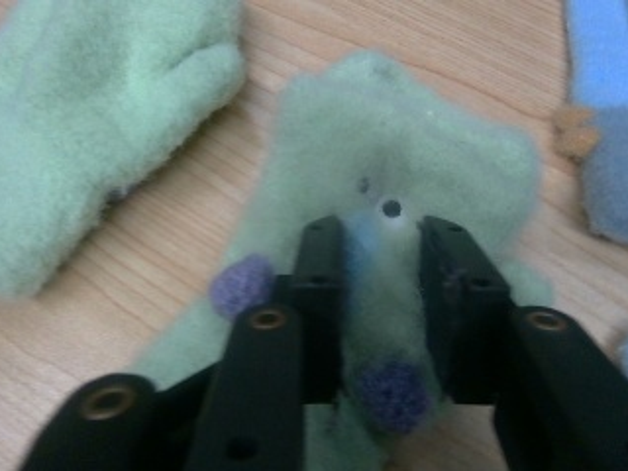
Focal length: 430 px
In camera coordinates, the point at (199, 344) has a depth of 4 inches.
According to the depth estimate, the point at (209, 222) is 5 inches from the camera.
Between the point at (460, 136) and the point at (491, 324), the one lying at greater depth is the point at (460, 136).
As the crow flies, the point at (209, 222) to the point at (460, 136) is 3 inches.
